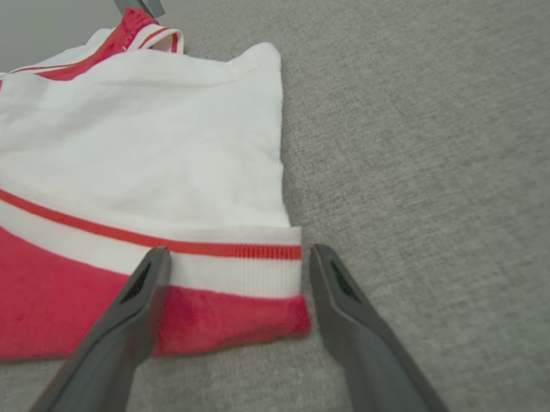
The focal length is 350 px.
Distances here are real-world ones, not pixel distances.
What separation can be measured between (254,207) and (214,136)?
4.0cm

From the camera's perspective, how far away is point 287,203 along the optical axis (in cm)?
11.3

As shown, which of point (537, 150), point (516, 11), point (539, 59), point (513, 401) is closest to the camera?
point (513, 401)

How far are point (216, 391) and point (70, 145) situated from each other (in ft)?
0.409

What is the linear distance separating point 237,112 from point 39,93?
105mm

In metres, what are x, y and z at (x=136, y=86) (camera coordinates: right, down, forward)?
(-0.065, -0.056, 0.159)

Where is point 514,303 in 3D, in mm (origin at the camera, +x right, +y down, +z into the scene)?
(54, 22, 82)

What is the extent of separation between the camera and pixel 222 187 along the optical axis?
0.370 feet

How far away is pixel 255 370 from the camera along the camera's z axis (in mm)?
84

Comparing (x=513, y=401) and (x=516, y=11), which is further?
(x=516, y=11)

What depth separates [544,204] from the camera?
95 millimetres

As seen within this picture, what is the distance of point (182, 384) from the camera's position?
0.280ft

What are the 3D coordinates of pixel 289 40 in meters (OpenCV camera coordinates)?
(0.006, -0.082, 0.179)

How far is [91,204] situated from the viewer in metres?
0.122

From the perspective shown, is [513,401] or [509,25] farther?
[509,25]

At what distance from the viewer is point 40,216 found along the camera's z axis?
0.407ft

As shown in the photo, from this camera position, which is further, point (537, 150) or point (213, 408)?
point (537, 150)

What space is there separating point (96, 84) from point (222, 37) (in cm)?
8.1

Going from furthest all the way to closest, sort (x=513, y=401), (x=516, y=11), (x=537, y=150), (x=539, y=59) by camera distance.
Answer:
(x=516, y=11)
(x=539, y=59)
(x=537, y=150)
(x=513, y=401)

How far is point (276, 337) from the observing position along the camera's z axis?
90 mm

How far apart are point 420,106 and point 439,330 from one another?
77 mm

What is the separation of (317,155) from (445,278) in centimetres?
5.5

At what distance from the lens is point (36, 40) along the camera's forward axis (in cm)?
53.5
